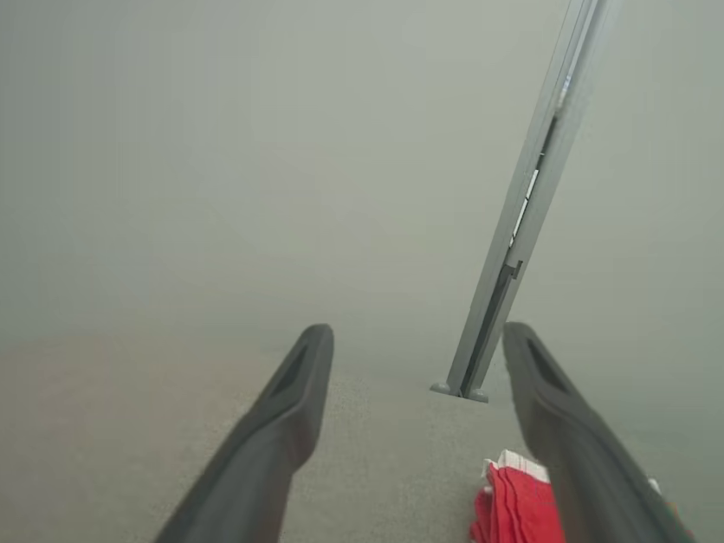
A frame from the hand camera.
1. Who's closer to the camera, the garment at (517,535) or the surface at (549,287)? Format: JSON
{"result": "garment at (517,535)"}
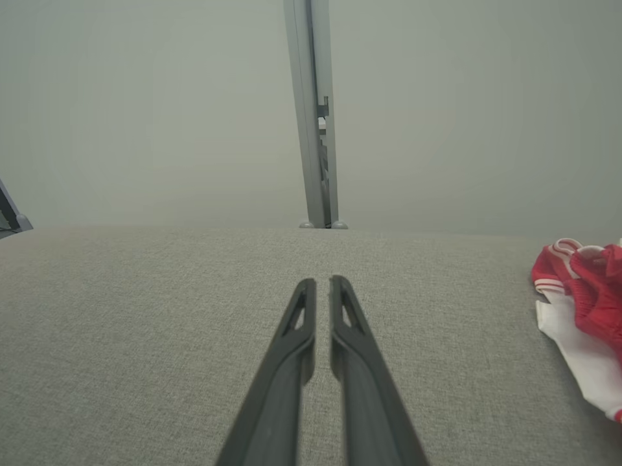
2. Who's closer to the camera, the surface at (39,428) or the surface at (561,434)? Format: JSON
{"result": "surface at (561,434)"}
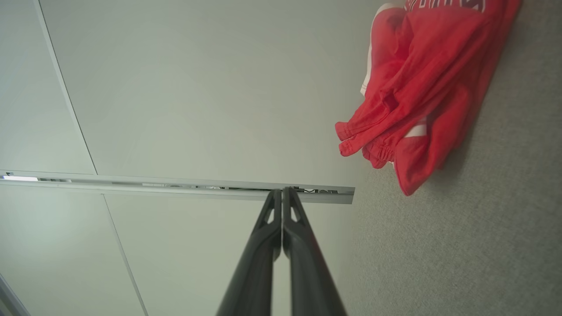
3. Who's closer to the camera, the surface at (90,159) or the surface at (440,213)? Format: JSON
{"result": "surface at (440,213)"}
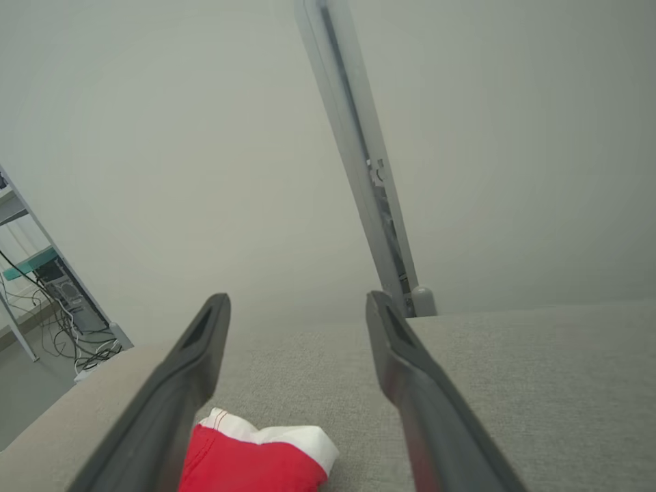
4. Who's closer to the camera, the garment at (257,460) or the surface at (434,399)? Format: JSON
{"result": "surface at (434,399)"}
